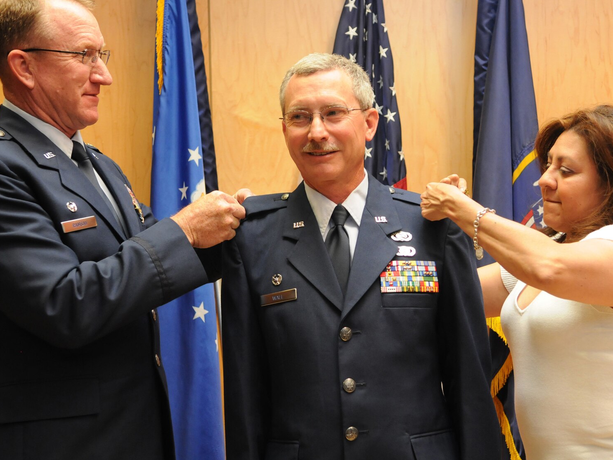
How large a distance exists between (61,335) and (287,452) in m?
0.63

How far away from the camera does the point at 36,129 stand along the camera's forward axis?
1930 millimetres

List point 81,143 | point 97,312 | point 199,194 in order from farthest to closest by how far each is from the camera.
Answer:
point 199,194, point 81,143, point 97,312

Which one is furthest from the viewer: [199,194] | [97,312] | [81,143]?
[199,194]

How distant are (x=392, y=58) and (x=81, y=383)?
2.30 meters

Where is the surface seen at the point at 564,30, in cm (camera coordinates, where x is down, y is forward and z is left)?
(-99, 336, -129)

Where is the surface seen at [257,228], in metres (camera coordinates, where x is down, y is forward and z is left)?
(0.00, 1.92, 0.14)

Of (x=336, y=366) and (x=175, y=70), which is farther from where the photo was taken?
(x=175, y=70)

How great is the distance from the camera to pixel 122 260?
68.4 inches

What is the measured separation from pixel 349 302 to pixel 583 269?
59 cm

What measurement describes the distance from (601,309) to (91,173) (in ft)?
4.89

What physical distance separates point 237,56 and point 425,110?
99 centimetres

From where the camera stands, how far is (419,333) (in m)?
1.76

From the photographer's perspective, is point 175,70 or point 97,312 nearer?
point 97,312

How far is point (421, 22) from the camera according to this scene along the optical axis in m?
3.41

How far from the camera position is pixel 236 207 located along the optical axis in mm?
1893

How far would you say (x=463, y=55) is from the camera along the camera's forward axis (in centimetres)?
340

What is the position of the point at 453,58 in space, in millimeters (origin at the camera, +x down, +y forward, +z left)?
(-863, 3405, -738)

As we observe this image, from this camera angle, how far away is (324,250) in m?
1.82

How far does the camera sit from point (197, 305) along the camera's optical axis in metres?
3.13

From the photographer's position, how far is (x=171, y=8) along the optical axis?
3.28 m

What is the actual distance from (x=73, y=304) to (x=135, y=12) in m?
2.26
